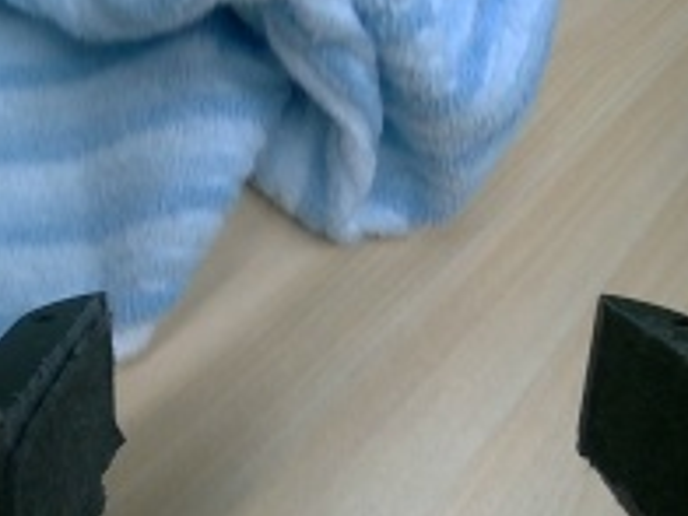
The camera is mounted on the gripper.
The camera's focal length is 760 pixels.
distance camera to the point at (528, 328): 19.7 cm
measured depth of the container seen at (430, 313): container not found
